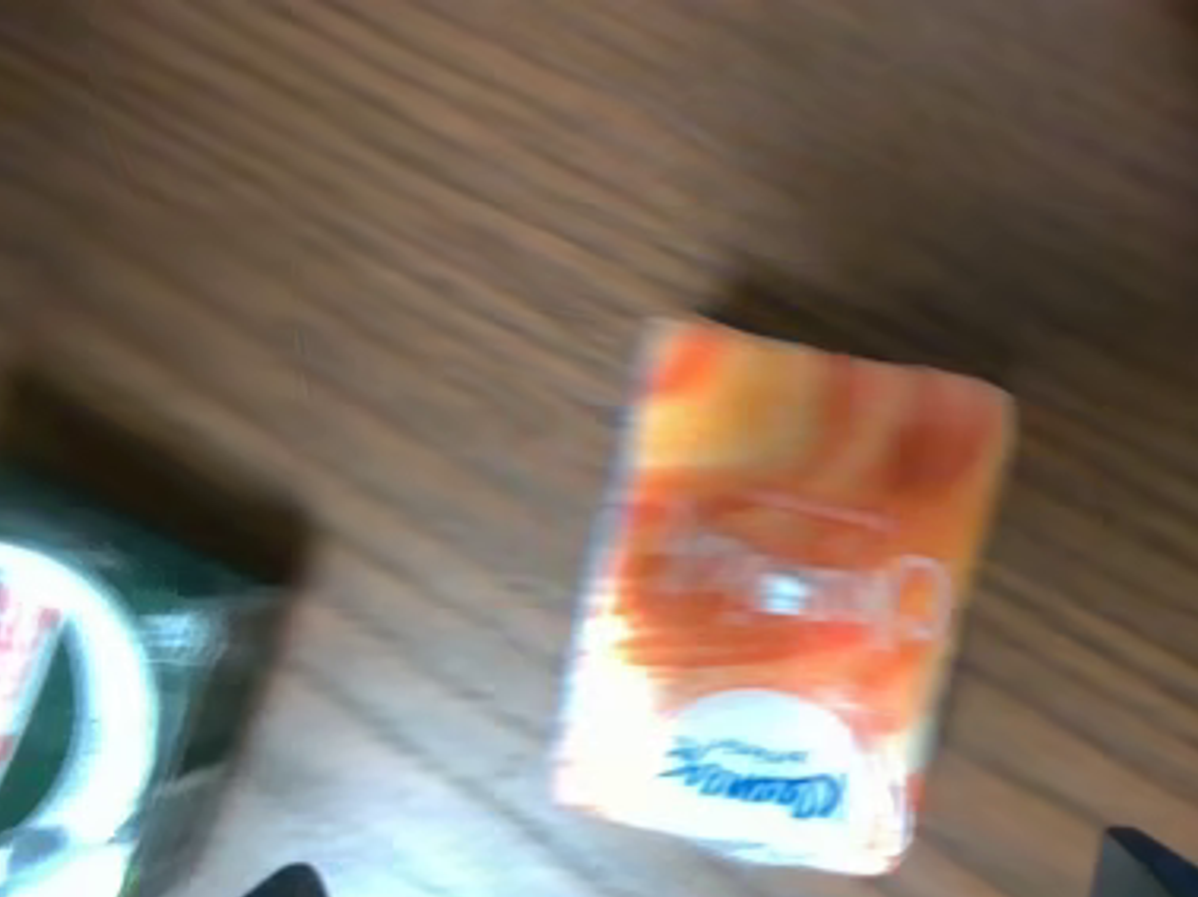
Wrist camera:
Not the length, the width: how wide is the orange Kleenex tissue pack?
Approx. 5.3 cm.
